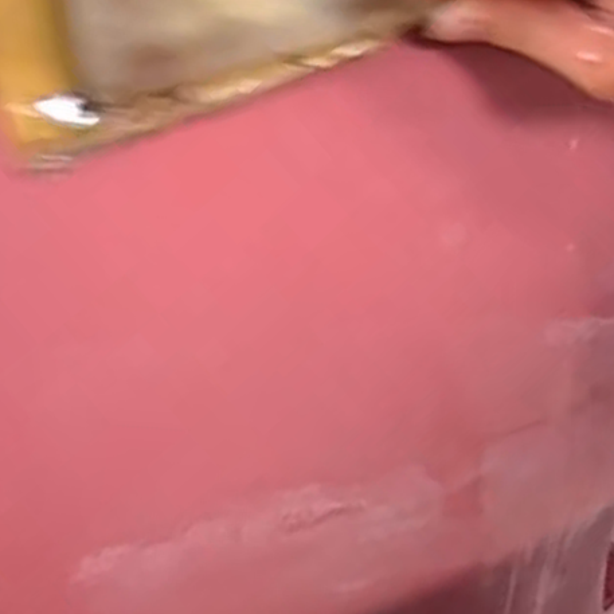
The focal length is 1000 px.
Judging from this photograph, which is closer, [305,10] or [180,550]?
[305,10]

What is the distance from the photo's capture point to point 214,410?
0.375m

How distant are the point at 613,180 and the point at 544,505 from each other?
16.1 cm

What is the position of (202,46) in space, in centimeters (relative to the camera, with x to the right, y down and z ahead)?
(-3.1, -7.7, 29.2)

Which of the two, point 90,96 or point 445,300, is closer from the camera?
point 90,96

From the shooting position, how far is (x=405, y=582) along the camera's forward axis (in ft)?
1.491

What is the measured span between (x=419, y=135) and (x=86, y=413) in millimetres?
147

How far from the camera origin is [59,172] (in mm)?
291

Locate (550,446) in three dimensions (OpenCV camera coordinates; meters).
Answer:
(0.108, 0.061, 0.456)

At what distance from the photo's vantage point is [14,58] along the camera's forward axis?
0.273 meters

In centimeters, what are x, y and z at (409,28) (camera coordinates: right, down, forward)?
(3.4, -9.1, 32.3)

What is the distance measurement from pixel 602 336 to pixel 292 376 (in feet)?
0.466

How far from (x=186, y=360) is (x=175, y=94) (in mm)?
104

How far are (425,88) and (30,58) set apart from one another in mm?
131

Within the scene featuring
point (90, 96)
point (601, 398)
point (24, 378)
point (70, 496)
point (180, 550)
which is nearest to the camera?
point (90, 96)

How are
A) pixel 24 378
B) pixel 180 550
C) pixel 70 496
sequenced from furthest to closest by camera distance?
pixel 180 550 > pixel 70 496 > pixel 24 378

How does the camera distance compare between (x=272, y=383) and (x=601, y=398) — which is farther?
(x=601, y=398)

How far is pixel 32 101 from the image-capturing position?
27.9 centimetres

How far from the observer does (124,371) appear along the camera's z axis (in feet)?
1.131

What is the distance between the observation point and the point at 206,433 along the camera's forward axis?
14.89 inches

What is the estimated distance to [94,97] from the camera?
0.285m

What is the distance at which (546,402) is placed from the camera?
0.443 meters

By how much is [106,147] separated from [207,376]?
0.106 m
